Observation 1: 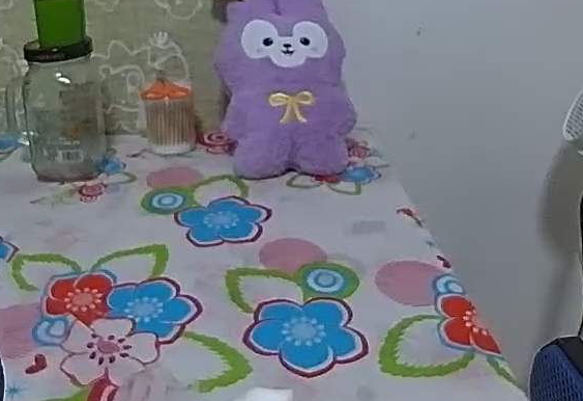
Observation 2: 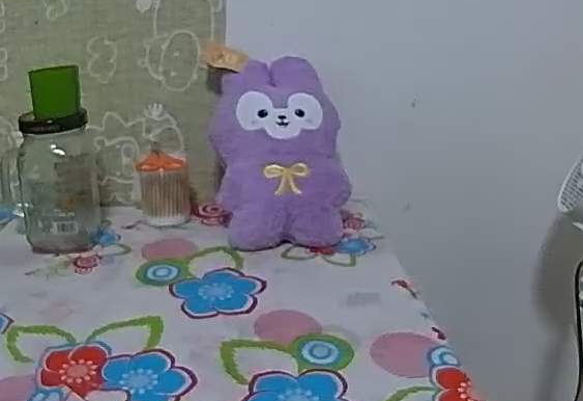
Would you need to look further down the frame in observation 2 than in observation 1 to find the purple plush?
yes

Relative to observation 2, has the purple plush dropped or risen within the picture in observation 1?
risen

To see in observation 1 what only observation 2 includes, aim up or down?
up

